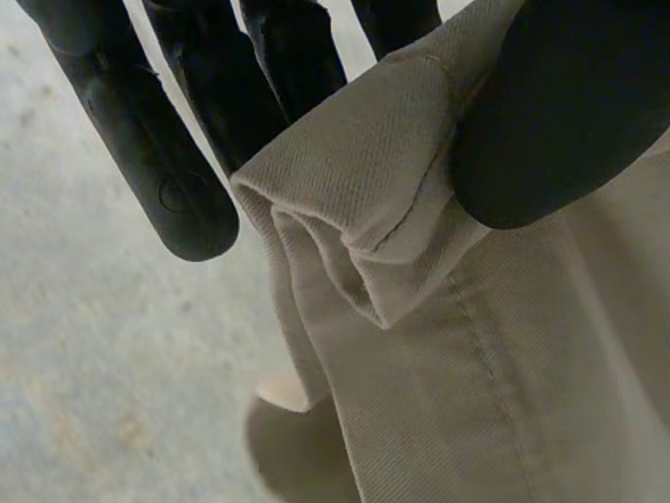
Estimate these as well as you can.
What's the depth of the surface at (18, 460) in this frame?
around 64.5 cm
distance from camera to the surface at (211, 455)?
around 67.8 cm
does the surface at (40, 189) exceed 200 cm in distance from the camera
no
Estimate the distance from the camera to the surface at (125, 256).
around 71.3 cm
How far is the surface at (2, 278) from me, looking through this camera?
around 68.4 cm
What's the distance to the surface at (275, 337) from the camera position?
around 72.3 cm
